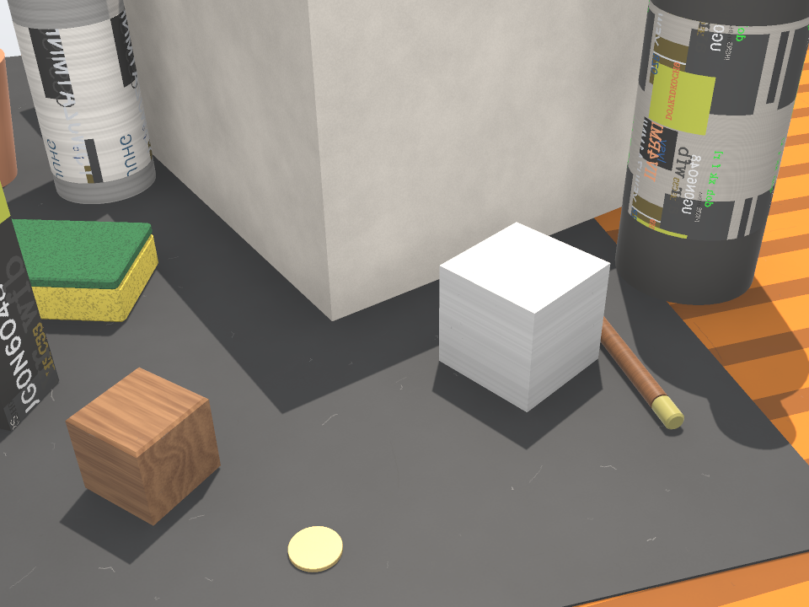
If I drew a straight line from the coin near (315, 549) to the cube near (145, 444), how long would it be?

Straight line: 0.077 m.

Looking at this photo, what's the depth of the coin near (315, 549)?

0.359 m or so.

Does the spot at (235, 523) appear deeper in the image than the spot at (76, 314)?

no

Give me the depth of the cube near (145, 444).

Close to 0.354 m.

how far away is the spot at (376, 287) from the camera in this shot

Approximately 0.494 m.

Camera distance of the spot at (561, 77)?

I'd estimate 0.500 m.

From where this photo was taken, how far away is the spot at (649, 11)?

About 0.444 m from the camera.

